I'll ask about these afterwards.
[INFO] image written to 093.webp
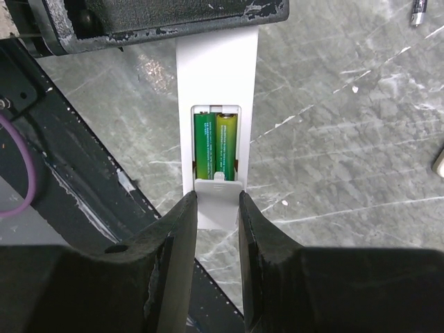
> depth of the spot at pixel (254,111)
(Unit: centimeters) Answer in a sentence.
From the viewpoint of this photo, the spot at pixel (254,111) is 28.2cm away.
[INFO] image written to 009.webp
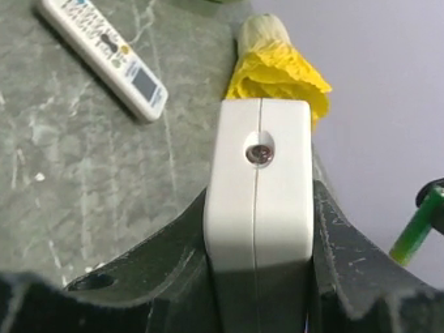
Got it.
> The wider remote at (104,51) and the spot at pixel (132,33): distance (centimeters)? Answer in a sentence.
The direct distance between the wider remote at (104,51) and the spot at pixel (132,33) works out to 10.4cm.
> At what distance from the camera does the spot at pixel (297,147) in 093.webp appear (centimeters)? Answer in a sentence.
The image puts the spot at pixel (297,147) in 093.webp at a depth of 29.6cm.
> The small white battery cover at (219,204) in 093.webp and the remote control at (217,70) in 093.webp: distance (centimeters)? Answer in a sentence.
The real-world distance between the small white battery cover at (219,204) in 093.webp and the remote control at (217,70) in 093.webp is approximately 7.6cm.
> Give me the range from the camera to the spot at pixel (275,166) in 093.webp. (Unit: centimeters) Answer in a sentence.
The spot at pixel (275,166) in 093.webp is at a depth of 30.4cm.
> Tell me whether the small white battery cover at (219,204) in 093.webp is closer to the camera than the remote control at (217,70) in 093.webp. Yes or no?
No.
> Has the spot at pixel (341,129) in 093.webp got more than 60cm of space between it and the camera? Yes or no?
No.
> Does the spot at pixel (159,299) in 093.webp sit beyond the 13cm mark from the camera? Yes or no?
No.
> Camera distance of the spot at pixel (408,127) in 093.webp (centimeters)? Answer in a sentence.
The spot at pixel (408,127) in 093.webp has a depth from the camera of 28.6cm.
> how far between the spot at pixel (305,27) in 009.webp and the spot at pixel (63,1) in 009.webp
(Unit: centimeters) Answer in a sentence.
Measured point to point, the spot at pixel (305,27) in 009.webp and the spot at pixel (63,1) in 009.webp are 57.7cm apart.
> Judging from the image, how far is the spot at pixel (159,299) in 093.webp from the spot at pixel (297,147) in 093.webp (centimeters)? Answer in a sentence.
distance from the spot at pixel (159,299) in 093.webp to the spot at pixel (297,147) in 093.webp is roughly 25.2cm
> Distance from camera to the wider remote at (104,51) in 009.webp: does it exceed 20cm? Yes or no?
Yes.
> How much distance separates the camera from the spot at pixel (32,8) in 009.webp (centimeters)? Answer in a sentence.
The distance from the camera to the spot at pixel (32,8) in 009.webp is 40.8cm.
